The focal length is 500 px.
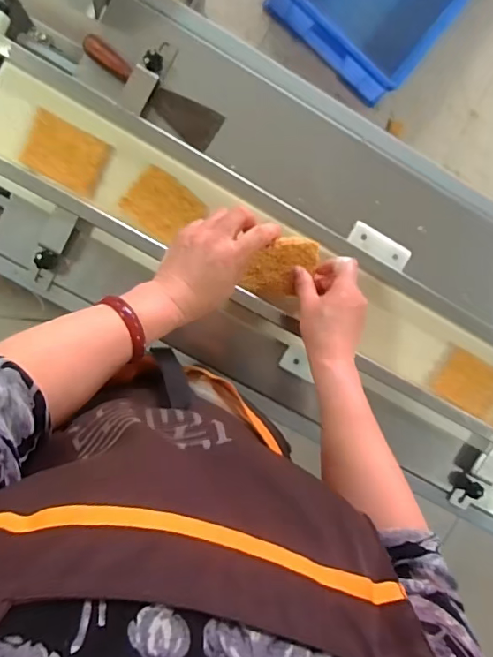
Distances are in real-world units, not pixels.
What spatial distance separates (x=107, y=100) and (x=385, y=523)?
54.6 centimetres

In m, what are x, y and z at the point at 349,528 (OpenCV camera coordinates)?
(0.063, 0.123, 0.312)

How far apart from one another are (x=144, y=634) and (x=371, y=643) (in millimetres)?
115

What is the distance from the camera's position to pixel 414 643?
0.818 ft

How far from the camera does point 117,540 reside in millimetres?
226

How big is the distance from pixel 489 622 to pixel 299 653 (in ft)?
8.006

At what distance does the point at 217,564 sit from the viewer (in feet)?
0.775

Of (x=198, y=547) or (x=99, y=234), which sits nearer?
(x=198, y=547)

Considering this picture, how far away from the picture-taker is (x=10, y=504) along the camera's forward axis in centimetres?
24.0

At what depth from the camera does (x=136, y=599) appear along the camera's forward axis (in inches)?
8.25

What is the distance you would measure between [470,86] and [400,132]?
0.747 ft

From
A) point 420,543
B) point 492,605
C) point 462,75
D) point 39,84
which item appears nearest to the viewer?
point 420,543

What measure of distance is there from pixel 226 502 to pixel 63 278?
43.2cm

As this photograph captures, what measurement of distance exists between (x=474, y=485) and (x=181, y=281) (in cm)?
51.0

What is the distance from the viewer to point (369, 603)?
0.266 meters

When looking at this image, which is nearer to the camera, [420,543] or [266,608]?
[266,608]

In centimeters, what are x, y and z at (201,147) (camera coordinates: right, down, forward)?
(-5.5, -22.2, 61.5)

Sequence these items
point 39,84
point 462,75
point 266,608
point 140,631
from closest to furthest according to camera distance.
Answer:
point 140,631
point 266,608
point 39,84
point 462,75

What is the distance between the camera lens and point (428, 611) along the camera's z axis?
38.0 centimetres

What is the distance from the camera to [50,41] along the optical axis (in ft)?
1.921

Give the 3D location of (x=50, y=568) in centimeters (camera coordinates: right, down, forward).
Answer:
(-8.3, 10.1, 20.7)

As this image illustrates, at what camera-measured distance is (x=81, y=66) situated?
1.923ft

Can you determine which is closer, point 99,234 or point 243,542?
point 243,542
